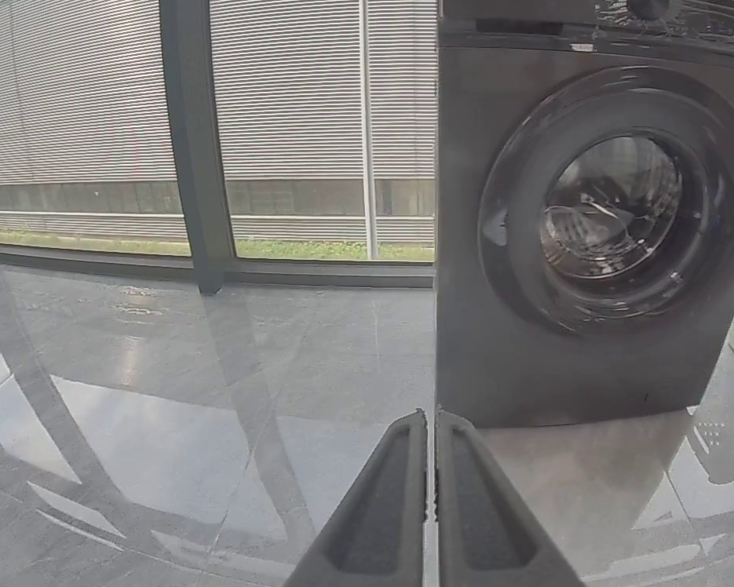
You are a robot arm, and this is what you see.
From the camera's viewpoint, the closer of the spot at pixel (160, 450) and the spot at pixel (170, 310) is the spot at pixel (160, 450).
The distance between the lens and the spot at pixel (617, 508) is 60.7 cm.
Looking through the camera, the spot at pixel (64, 10) is about 105.8 cm away.
Seen from the camera, of the spot at pixel (469, 80) and the spot at pixel (260, 370) the further one is the spot at pixel (260, 370).
The spot at pixel (170, 310) lies at a distance from the spot at pixel (160, 450) of about 57.0 cm.
From the spot at pixel (260, 370) to the spot at pixel (64, 10) it is 141.3 cm.
